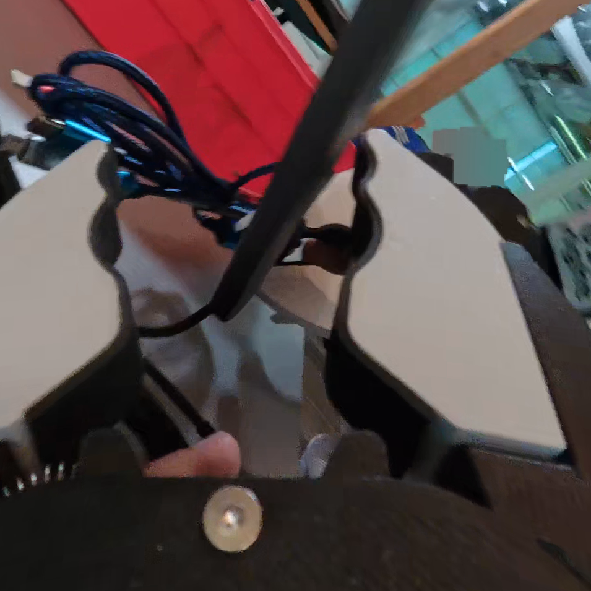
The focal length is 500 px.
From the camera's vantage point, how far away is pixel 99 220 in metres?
0.093

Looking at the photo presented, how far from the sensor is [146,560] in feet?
0.174

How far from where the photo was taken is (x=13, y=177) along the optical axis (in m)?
0.131

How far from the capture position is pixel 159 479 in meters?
0.058

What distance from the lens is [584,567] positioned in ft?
0.201

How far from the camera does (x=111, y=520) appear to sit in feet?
0.179

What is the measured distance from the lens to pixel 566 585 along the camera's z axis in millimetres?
56

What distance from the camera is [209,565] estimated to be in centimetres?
5.4

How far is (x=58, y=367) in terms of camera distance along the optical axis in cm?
7.0
